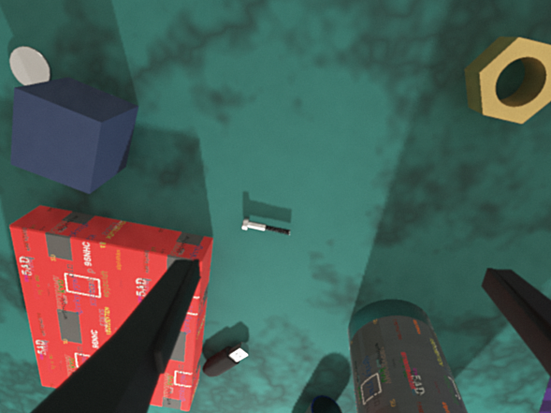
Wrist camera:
* **the plug at (224, 360) depth from viewpoint:** 25.2 cm
* **sensor-to-bottle at (403, 380) distance:** 17.5 cm
* **the box at (102, 288) distance to camera:** 21.1 cm
